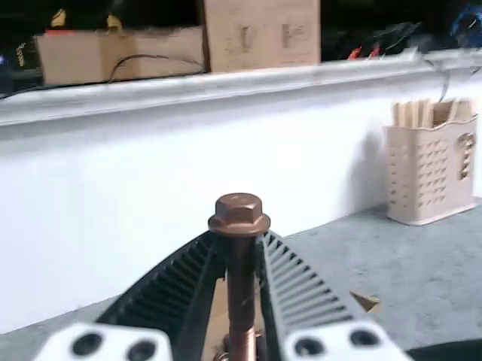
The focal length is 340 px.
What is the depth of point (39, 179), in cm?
40.8
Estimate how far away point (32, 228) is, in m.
0.412
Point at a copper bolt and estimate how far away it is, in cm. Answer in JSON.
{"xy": [238, 221], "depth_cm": 11.3}
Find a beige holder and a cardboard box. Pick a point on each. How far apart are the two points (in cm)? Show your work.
Beige holder: pixel (431, 139), depth ≈ 54.9 cm
Cardboard box: pixel (83, 56), depth ≈ 40.7 cm
Gap in the image plane ≈ 50.1 cm
Depth gap = 54.9 - 40.7 = 14.2 cm
Distance = √(gap in the image plane² + depth gap²) = √(50.1² + 14.2²) = 52.1 cm
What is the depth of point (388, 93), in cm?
65.3
